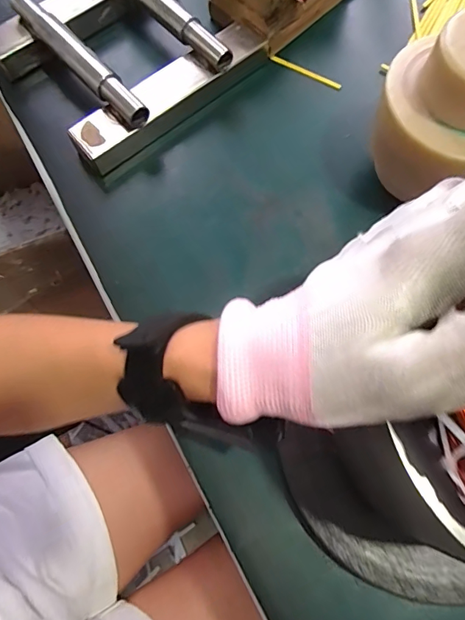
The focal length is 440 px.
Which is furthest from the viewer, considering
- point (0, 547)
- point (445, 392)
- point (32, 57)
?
point (0, 547)

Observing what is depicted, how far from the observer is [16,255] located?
0.68 m

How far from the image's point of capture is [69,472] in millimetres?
482

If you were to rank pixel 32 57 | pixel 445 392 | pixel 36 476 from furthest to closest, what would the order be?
pixel 36 476 > pixel 32 57 > pixel 445 392

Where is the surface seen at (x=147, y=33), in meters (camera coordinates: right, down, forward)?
(-0.085, -0.283, 0.432)

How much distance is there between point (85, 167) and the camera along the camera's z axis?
38.1 cm

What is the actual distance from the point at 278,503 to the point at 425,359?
0.644 ft

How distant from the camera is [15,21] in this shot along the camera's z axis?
38.8cm

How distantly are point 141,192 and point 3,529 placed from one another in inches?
13.63

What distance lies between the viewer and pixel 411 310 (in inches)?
5.77

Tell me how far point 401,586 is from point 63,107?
0.46m

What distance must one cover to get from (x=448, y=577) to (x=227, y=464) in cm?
15.1

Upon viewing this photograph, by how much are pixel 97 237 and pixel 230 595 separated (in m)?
0.39

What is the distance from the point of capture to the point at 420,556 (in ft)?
0.94

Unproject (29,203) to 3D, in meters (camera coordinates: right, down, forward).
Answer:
(-0.451, -0.242, 0.984)

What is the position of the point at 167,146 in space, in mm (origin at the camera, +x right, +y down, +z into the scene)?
(-57, -149, 388)

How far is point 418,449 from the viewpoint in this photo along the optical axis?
6.97 inches

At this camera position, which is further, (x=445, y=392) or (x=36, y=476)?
(x=36, y=476)

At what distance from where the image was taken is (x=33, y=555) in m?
0.43

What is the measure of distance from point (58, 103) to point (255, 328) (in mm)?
347

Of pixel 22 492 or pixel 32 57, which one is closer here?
pixel 32 57

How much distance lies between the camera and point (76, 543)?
44.8 cm
